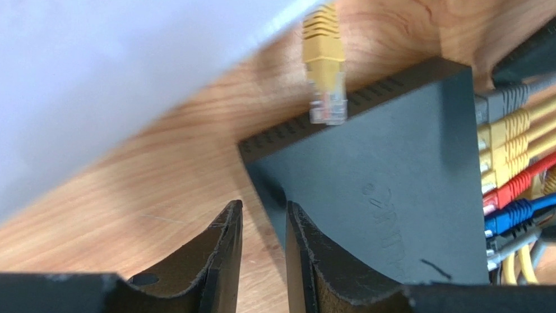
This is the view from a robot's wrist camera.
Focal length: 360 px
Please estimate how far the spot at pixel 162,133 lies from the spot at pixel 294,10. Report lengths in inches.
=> About 3 in.
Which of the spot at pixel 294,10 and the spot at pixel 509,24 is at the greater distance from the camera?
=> The spot at pixel 509,24.
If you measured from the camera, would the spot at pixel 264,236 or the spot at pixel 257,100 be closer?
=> The spot at pixel 257,100.
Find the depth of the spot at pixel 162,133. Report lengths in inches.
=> About 6 in.
